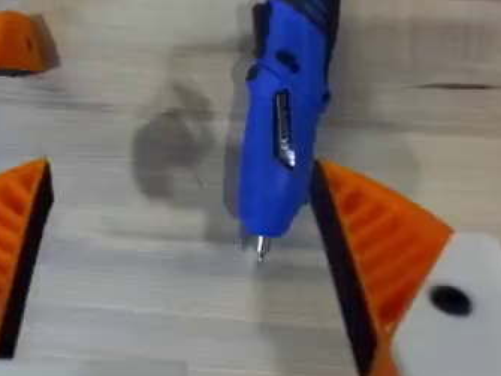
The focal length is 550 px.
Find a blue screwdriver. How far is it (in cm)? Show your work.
Pixel: (298, 12)
Edges: (248, 85), (328, 92)
Size in the image = √((328 − 248)² + (92 − 85)²) = 80 px
True size ≈ 5.1 cm
Distance from the camera = focal length × true size / size in the image = 550 × 5.1 / 80 = 35.1 cm
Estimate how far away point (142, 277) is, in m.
0.403
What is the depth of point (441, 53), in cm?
37.0
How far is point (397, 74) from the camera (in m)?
0.374
